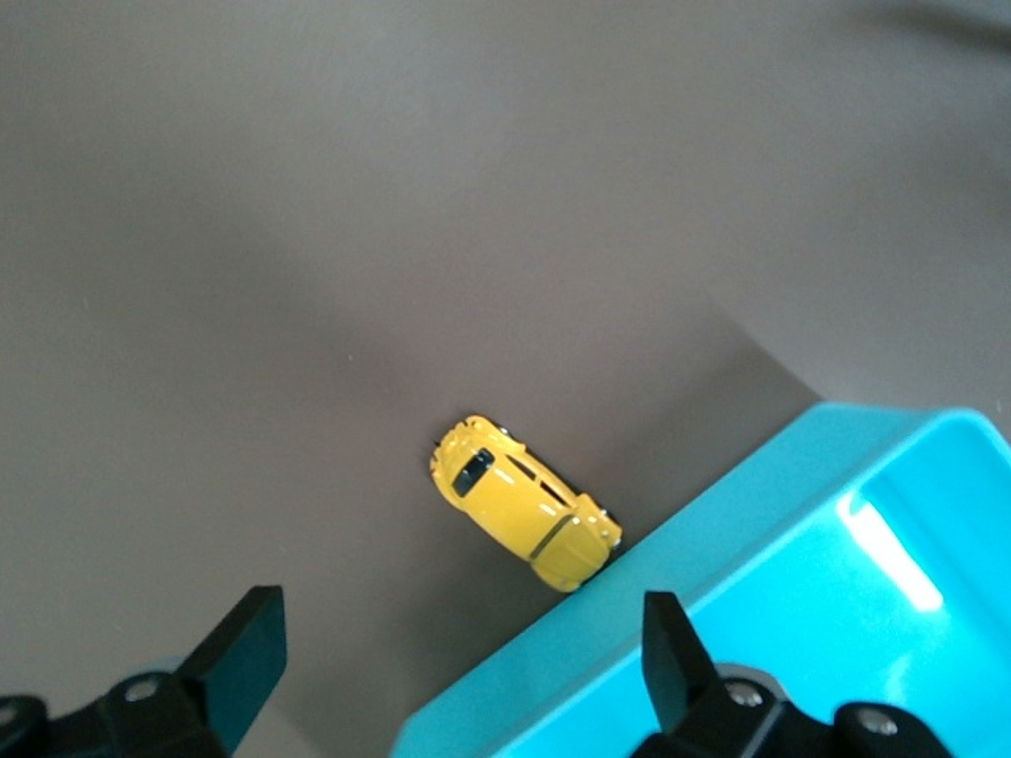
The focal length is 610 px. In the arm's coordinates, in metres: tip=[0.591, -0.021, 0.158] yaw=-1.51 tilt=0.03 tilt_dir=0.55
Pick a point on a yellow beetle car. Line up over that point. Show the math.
Yellow beetle car: pixel (485, 472)
Going straight down, the gripper lands at: (488, 475)
Error right in the picture ≈ -0.001 m
Error up in the picture ≈ 0.002 m
Picture right, in the arm's axes = (cos(yaw), sin(yaw)) = (cos(-1.51), sin(-1.51)) = (0.061, -0.998)
Picture up, in the arm's axes = (-sin(yaw), cos(yaw)) = (0.998, 0.061)
Move = error right × picture right + error up × picture up = -0.001 × (0.061, -0.998) + 0.002 × (0.998, 0.061) = (0.002, 0.001) m
Target = tip + move = (0.591, -0.021) + (0.002, 0.001) = (0.593, -0.020) m
Distance to move = √(0.002² + 0.001²) = 0.002 m
Lined up before the move (within 0.02 m)? 0.002 < 0.02, so yes
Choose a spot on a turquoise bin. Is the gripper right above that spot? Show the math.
Turquoise bin: pixel (841, 567)
Going straight down, the gripper lands at: (488, 475)
Error right in the picture ≈ 0.194 m
Error up in the picture ≈ -0.062 m
Picture right, in the arm's axes = (cos(yaw), sin(yaw)) = (cos(-1.51), sin(-1.51)) = (0.061, -0.998)
Picture up, in the arm's axes = (-sin(yaw), cos(yaw)) = (0.998, 0.061)
Move = error right × picture right + error up × picture up = 0.194 × (0.061, -0.998) + (-0.062) × (0.998, 0.061) = (-0.050, -0.197) m
Target = tip + move = (0.591, -0.021) + (-0.050, -0.197) = (0.541, -0.218) m
Distance to move = √((-0.050)² + (-0.197)²) = 0.203 m
Lined up (within 0.02 m)? 0.203 ≥ 0.02, so no
